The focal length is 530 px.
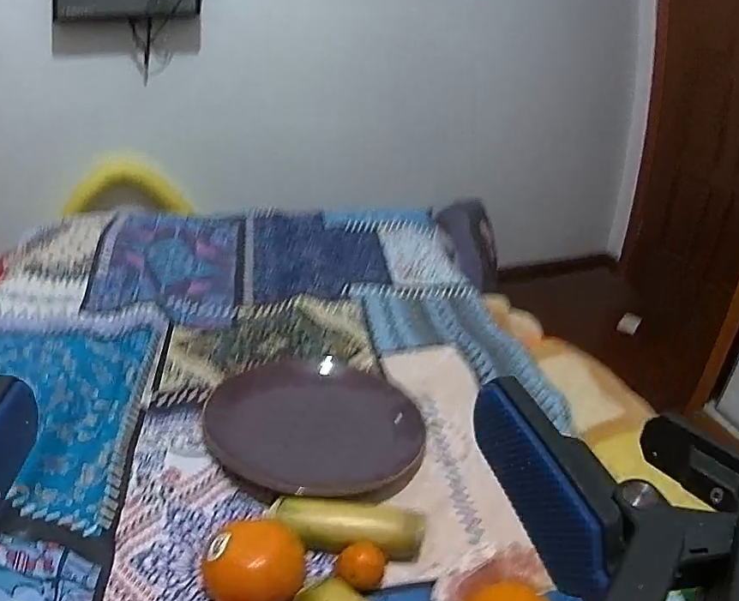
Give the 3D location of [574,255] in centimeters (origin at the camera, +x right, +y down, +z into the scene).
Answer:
(94.8, -17.9, 228.5)

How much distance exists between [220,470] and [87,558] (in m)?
0.130

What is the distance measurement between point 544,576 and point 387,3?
1528mm

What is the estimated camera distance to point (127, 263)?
617mm

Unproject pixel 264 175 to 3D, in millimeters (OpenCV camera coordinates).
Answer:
(-309, -372, 1515)

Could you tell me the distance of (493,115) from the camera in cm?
175.2

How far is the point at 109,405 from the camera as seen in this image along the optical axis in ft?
1.387

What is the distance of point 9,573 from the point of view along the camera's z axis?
24.9 cm

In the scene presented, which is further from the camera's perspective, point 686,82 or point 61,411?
point 686,82

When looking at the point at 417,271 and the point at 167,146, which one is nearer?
the point at 417,271

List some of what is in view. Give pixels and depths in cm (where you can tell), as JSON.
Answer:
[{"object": "wooden door", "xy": [719, 106]}, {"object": "purple plate", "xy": [314, 438], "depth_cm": 44.8}]

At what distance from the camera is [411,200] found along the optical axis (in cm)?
176.9

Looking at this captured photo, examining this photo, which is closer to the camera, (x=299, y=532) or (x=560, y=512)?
(x=560, y=512)

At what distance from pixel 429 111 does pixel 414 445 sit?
141.5 centimetres

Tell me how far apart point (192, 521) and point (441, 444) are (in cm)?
22.9

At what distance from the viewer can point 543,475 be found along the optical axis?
9.0 centimetres

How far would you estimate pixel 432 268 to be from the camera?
0.766 meters

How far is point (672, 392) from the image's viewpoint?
5.146 feet
